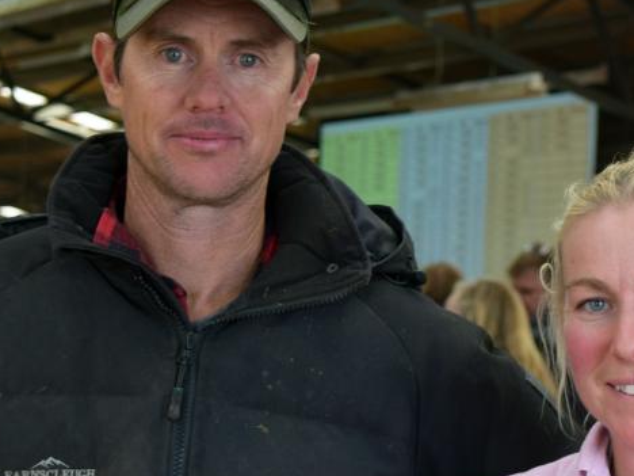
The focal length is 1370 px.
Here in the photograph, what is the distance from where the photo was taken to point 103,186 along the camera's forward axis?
1.76 meters

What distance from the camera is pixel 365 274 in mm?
1689

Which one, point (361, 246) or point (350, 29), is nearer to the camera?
point (361, 246)

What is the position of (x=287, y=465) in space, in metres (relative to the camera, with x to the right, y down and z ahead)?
(-0.03, 0.26, 1.57)

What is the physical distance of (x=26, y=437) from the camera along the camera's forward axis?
1566mm

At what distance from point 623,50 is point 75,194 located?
33.0 feet

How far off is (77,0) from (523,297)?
3.32 m

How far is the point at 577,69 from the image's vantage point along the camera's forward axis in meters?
11.8

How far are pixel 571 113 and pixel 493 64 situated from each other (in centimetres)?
443

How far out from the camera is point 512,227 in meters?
7.65

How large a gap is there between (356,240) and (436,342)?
0.16 meters

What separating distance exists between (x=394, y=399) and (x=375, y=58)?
10.7 metres

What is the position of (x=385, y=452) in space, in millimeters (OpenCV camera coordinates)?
(82, 255, 1623)

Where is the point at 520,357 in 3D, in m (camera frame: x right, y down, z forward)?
(0.56, 0.33, 3.72)

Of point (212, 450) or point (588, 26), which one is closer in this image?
point (212, 450)

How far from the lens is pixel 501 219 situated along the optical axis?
772cm

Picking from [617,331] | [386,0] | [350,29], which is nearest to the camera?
[617,331]

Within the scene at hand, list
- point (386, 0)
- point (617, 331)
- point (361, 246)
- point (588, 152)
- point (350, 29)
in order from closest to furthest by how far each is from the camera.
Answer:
1. point (617, 331)
2. point (361, 246)
3. point (588, 152)
4. point (386, 0)
5. point (350, 29)

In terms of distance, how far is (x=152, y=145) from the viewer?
1.65 m

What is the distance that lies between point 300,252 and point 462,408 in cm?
28

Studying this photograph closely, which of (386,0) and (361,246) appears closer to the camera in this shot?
(361,246)

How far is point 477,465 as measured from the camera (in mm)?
1697

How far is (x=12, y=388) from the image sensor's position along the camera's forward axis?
5.22ft
